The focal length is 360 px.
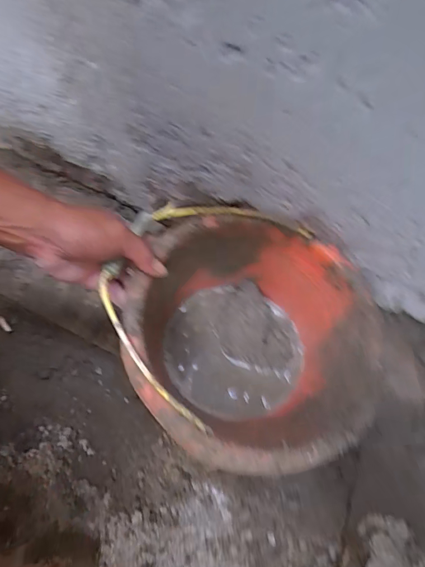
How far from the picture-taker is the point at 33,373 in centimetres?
58.6

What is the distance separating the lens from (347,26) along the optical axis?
302mm

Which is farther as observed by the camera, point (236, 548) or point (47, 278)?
point (47, 278)

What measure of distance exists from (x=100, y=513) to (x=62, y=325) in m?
0.293

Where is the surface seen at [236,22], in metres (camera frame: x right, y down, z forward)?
(0.023, -0.251, 0.347)

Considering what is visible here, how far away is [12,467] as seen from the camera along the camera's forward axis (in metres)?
0.543

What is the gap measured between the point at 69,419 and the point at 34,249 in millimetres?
321

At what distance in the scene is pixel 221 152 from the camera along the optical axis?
48.3cm

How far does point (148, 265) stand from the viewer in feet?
1.246

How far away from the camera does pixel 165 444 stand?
538 mm

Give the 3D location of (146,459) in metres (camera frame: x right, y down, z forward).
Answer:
(-0.097, 0.259, 0.531)

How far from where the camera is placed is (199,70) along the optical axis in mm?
404

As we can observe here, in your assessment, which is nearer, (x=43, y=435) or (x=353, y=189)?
(x=353, y=189)

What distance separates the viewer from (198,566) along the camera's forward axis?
480 millimetres

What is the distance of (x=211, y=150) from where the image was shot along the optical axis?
0.488 meters

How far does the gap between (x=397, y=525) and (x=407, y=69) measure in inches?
15.53

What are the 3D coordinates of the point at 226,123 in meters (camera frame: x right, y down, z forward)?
(0.017, -0.196, 0.442)

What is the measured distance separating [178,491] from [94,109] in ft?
1.863

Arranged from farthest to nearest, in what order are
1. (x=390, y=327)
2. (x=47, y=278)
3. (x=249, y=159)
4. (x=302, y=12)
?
(x=47, y=278) → (x=390, y=327) → (x=249, y=159) → (x=302, y=12)

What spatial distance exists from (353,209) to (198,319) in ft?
0.876

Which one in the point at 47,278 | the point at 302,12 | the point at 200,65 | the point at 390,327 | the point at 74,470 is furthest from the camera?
the point at 47,278

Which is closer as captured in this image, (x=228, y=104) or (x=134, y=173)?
(x=228, y=104)

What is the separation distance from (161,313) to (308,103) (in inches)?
11.87
